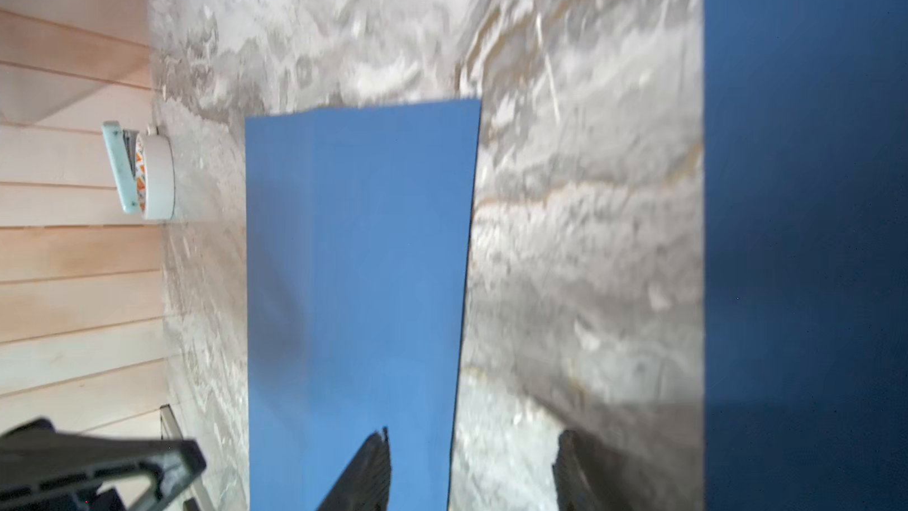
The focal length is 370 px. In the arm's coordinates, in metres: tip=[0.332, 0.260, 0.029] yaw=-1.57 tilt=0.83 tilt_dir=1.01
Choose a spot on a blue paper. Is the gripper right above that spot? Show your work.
Blue paper: pixel (360, 180)
Spot straight below the gripper: (520, 429)
Gap right in the image ~ -0.081 m
Gap up in the image ~ 0.070 m
Image right, in the arm's axes = (cos(yaw), sin(yaw)) = (cos(-1.57), sin(-1.57)) = (0.001, -1.000)
Image up, in the arm's axes = (-sin(yaw), cos(yaw)) = (1.000, 0.001)
Move = gap right * image right + gap up * image up = -0.081 * (0.001, -1.000) + 0.070 * (1.000, 0.001) = (0.070, 0.081) m
New position = tip + move = (0.332, 0.260) + (0.070, 0.081) = (0.402, 0.341) m
Distance to move = sqrt(0.070**2 + 0.081**2) = 0.107 m
Lined up (within 0.02 m)? 0.107 >= 0.02, so no
